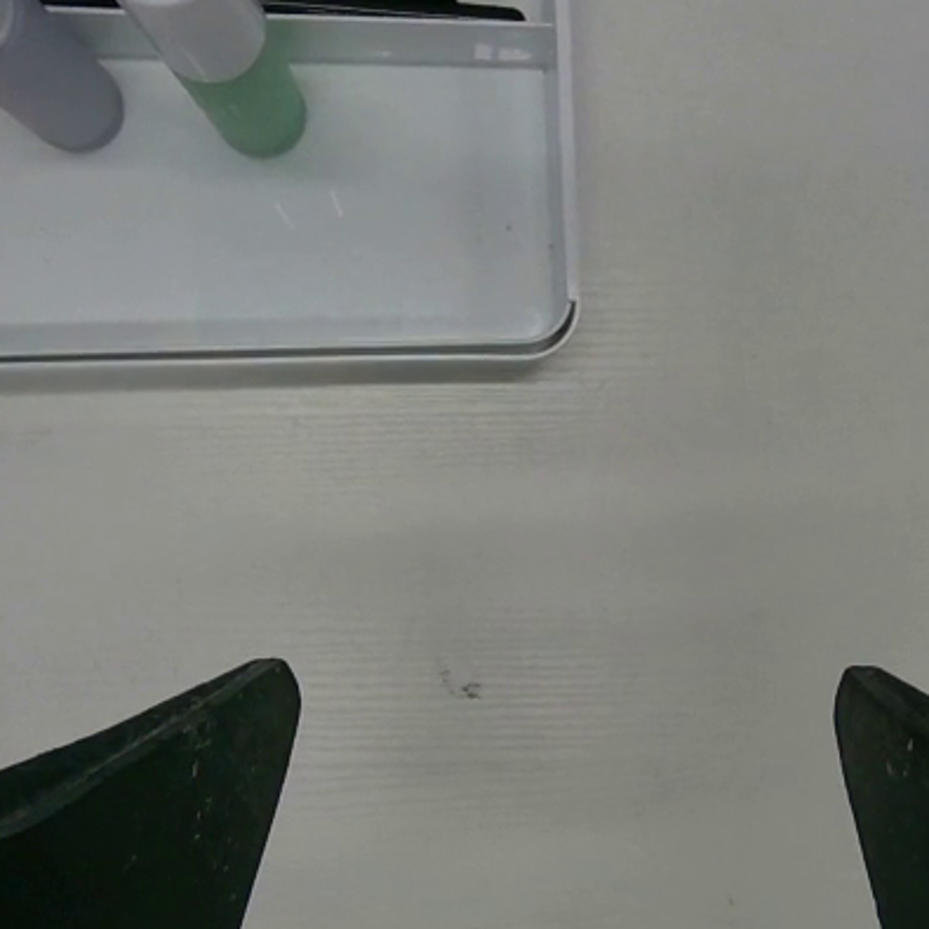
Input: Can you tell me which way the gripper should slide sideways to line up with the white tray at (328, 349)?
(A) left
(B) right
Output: A
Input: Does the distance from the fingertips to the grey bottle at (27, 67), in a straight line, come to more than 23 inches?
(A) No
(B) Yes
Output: A
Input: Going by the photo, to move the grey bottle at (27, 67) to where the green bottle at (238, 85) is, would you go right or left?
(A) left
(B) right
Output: B
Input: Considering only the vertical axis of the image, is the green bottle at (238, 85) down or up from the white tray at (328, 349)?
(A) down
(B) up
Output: B
